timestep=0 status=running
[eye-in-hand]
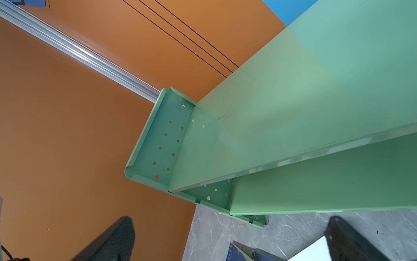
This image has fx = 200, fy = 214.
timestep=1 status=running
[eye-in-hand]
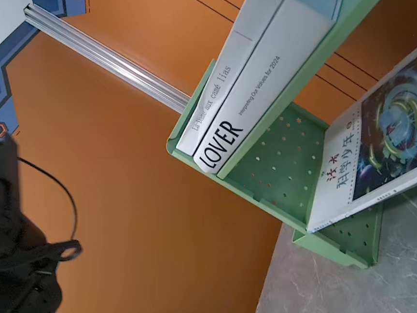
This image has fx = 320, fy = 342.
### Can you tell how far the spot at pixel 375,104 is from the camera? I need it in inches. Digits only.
17.0

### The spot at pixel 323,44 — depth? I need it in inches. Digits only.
10.0

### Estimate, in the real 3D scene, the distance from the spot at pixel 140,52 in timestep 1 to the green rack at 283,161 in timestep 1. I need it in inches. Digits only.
24.3

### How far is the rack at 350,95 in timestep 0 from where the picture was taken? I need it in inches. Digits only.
5.7

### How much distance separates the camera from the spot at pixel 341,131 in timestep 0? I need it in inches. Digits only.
5.5

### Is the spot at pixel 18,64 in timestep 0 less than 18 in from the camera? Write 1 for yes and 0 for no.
0

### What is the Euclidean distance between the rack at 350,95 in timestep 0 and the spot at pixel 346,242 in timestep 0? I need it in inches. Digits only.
4.3

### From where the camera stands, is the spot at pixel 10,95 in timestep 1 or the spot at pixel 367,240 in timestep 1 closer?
spot at pixel 367,240 in timestep 1

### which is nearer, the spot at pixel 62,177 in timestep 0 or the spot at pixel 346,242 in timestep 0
spot at pixel 346,242 in timestep 0

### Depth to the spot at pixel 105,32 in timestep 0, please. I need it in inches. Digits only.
27.3

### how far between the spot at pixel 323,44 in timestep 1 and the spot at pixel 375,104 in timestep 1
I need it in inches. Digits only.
8.8

